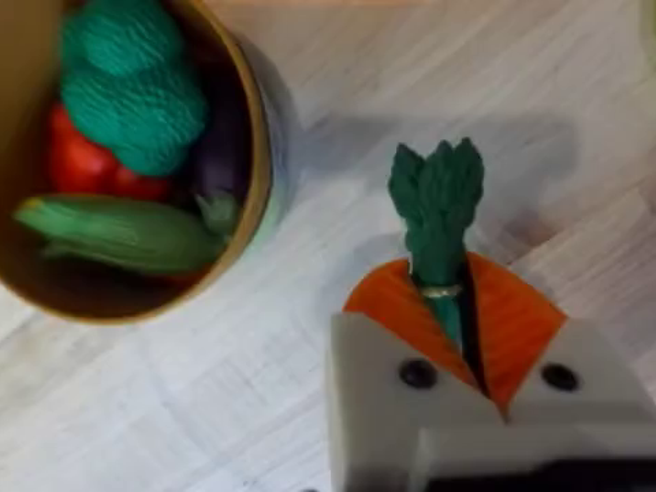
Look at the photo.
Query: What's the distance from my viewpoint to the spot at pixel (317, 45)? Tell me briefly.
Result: 26.7 centimetres, roughly.
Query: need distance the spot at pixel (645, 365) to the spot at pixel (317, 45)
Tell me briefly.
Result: They're about 24.1 centimetres apart.
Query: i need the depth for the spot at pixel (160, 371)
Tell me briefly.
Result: The camera is 30.6 centimetres from the spot at pixel (160, 371).
